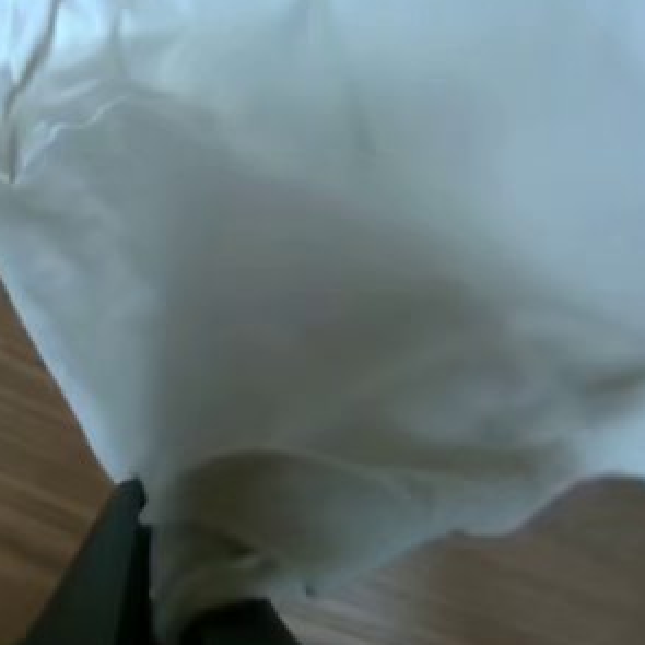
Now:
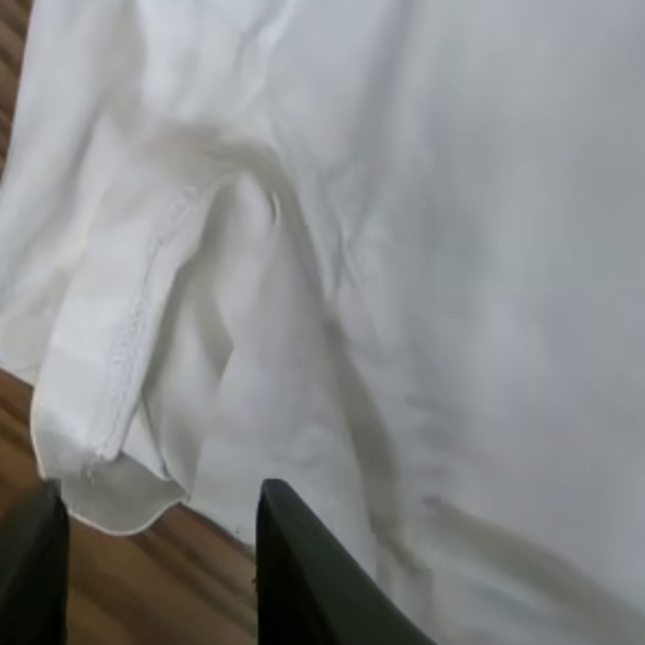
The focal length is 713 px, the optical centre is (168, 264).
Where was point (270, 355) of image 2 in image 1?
[90, 414]
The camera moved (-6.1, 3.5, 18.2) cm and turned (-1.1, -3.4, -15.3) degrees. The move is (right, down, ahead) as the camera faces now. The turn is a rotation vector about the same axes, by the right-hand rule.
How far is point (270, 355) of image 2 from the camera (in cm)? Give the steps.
Match in image 1: (90, 414)
Lens distortion: small
With the camera's turn undone = (90, 414) rotated by (1.1, 3.4, 15.3) degrees = (98, 379)
Disparity in x = 98 - 270 = -172 px
Pixels from centre = 98 - 168 = -70 px
Depth = (focal length × move right - pixels from centre × move ahead) / disparity = (713 × (-6.1) - (-70) × 18.2) / (-172) = (-4349.3 - (-1274)) / (-172) = -3075.3 / (-172) = 17.9 cm
